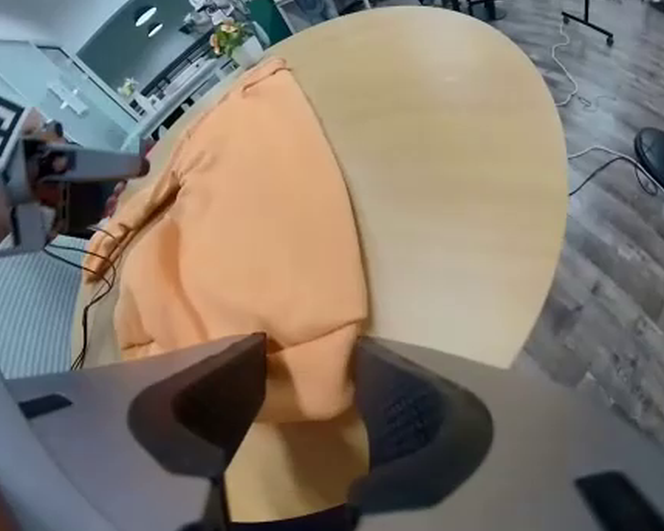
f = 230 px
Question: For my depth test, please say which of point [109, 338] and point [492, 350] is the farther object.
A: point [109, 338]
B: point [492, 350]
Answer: A

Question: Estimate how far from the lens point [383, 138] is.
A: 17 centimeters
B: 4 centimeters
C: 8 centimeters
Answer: A

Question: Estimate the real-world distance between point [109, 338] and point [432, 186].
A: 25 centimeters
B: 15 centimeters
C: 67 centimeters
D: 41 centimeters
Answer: D

